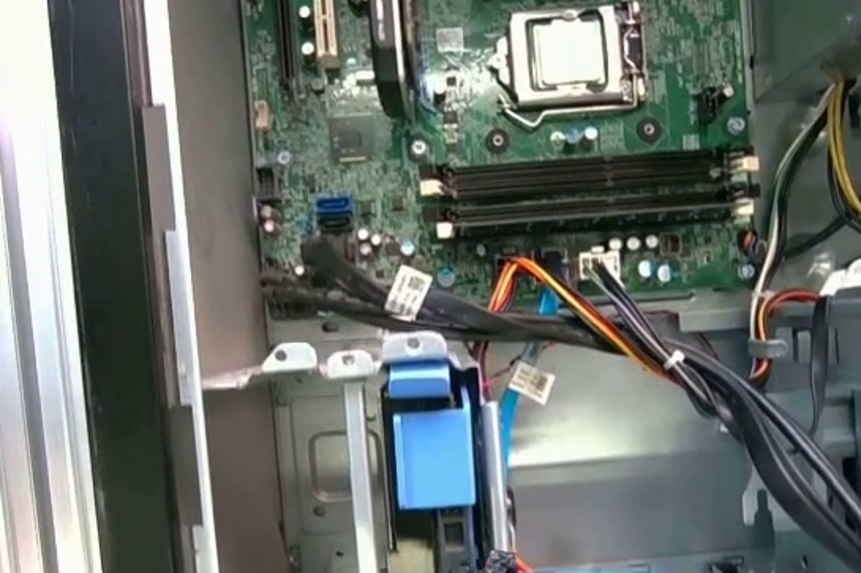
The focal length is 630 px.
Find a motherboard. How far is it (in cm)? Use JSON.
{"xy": [460, 117], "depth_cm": 30.6}
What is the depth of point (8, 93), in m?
0.322
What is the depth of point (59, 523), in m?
0.330
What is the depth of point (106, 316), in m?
0.152
